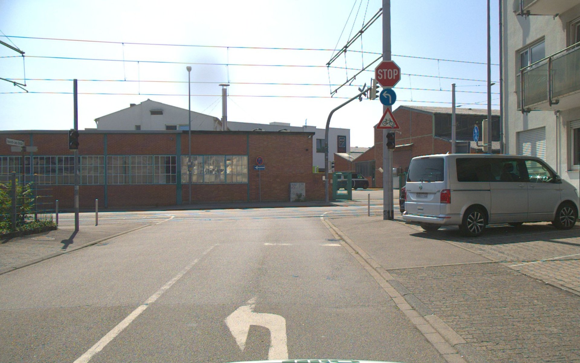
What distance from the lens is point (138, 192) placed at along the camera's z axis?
35.1 metres

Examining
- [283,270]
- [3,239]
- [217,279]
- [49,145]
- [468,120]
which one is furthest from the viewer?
[468,120]

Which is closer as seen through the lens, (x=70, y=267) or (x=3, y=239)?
(x=70, y=267)

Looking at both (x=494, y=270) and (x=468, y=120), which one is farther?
(x=468, y=120)

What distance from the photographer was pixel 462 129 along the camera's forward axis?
49271mm

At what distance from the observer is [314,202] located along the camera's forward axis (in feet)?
119

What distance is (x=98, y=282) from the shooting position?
739 cm

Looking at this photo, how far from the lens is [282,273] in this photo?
8.07 m

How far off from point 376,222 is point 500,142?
6.03 meters

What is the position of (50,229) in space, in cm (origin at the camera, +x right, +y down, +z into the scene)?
(-722, 144, 1445)

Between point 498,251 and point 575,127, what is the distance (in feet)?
22.8

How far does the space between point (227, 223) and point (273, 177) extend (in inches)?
745

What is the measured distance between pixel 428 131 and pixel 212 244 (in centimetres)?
4091

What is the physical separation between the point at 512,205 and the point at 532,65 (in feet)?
14.6

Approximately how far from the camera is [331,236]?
14.0 meters

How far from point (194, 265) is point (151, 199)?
27.7 meters

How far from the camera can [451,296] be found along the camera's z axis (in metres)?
6.27

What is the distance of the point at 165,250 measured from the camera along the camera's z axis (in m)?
11.0

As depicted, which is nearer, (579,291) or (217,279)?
(579,291)

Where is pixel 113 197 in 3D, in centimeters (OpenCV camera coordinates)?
(-1303, 133, 3498)

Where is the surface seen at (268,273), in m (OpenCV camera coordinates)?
(-0.43, 1.50, 8.04)

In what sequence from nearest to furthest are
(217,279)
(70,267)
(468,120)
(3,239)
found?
(217,279) → (70,267) → (3,239) → (468,120)

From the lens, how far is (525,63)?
17.2m
